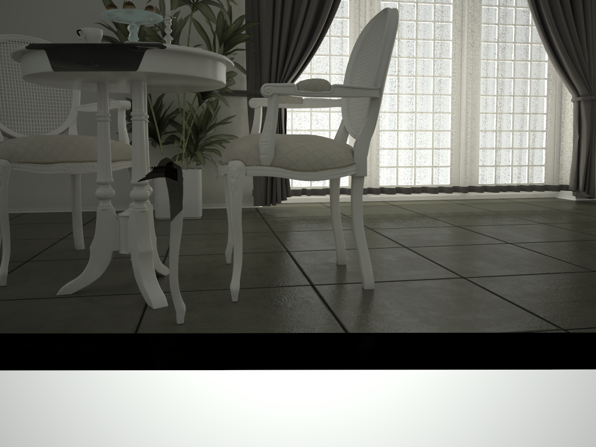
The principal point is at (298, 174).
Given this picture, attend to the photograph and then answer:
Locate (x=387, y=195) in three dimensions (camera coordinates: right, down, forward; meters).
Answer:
(0.84, 0.20, 4.80)

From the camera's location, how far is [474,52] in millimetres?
4568

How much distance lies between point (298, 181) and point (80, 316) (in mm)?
2841

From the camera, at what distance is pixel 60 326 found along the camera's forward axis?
1.50 meters

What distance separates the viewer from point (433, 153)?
176 inches

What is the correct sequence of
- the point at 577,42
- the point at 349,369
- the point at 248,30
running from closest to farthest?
the point at 349,369 → the point at 248,30 → the point at 577,42

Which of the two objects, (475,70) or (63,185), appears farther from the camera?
(475,70)

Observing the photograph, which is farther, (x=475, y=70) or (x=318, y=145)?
(x=475, y=70)

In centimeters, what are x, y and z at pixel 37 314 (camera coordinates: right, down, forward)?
(-81, 44, 161)

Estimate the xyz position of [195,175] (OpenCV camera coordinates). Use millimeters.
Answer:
(-729, 4, 3666)

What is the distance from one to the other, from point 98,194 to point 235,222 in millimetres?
511

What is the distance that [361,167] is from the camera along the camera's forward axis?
186 centimetres

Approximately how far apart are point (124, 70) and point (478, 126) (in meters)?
3.43

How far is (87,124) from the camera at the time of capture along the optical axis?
4.08 m

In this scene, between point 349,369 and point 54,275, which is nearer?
point 349,369

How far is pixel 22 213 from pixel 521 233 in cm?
356

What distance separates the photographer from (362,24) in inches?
172

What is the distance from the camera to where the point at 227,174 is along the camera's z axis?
174 centimetres

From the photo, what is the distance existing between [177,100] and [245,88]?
1.85 feet

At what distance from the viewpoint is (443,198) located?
489 centimetres

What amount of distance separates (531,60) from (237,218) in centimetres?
393

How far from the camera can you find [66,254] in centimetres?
250

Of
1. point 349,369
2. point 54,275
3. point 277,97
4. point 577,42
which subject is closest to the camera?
point 349,369
